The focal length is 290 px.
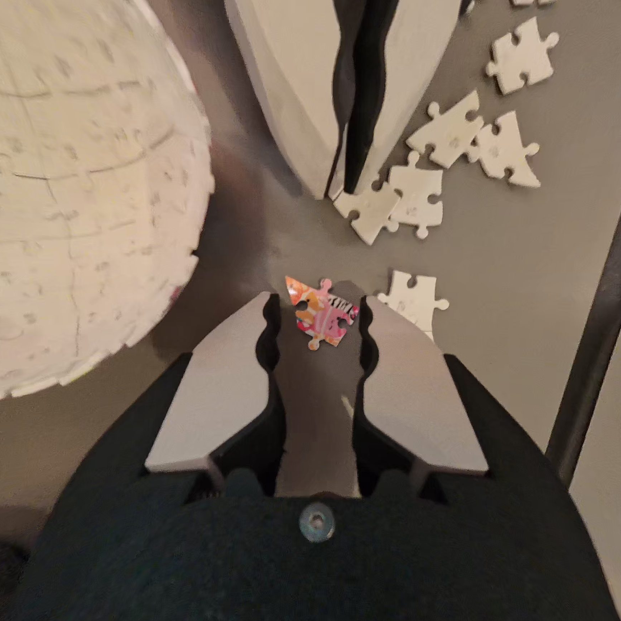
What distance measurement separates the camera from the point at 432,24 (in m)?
0.085

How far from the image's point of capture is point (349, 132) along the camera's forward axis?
106mm

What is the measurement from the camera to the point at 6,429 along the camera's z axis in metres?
0.139

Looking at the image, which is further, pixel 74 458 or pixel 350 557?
pixel 74 458

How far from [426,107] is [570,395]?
0.178 m

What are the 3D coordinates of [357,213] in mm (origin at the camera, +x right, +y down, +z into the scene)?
(25, -48, 148)

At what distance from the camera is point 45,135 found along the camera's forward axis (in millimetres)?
123

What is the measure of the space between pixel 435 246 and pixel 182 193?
12.1 cm

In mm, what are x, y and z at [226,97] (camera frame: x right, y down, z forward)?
(-39, -98, 141)

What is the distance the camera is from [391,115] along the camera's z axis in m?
0.094

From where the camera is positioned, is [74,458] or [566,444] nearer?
[74,458]

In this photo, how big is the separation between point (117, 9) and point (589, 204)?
220 millimetres

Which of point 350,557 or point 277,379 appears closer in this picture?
point 350,557

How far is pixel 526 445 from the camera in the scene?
0.063 m

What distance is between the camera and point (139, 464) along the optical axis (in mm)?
61

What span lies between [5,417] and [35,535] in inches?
2.35

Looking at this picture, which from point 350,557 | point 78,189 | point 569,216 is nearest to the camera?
point 350,557

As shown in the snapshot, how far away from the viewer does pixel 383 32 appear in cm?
8.2

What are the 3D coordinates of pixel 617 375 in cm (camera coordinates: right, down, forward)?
(18.2, 3.9, 16.2)

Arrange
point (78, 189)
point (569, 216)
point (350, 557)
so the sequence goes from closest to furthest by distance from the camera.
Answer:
point (350, 557), point (78, 189), point (569, 216)

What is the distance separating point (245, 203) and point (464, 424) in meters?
0.129

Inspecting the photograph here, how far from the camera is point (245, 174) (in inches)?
5.63

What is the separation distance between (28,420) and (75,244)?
0.284ft
